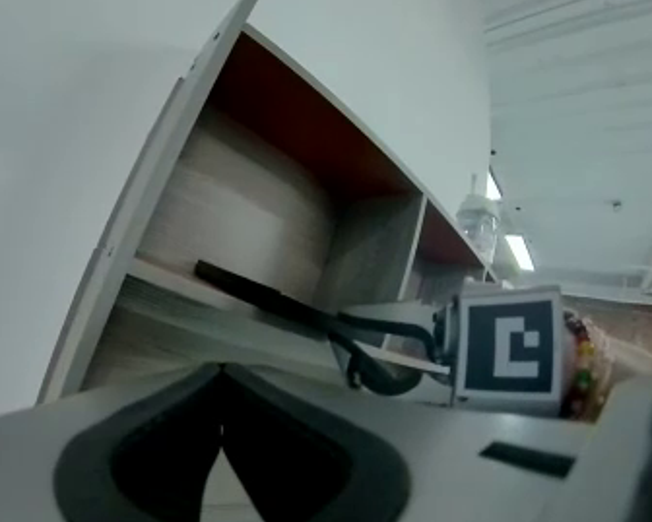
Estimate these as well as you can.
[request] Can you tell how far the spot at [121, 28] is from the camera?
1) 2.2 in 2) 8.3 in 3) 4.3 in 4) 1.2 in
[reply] 2)
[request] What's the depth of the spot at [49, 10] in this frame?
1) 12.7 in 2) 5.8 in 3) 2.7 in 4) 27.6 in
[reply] 2)
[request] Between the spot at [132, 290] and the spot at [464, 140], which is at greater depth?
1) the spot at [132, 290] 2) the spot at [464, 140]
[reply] 2)
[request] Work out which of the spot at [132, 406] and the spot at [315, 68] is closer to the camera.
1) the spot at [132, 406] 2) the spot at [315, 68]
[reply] 1)
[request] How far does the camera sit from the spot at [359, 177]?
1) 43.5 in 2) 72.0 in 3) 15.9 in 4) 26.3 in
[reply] 3)
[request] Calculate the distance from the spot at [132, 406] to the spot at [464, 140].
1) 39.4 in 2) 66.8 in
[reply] 1)
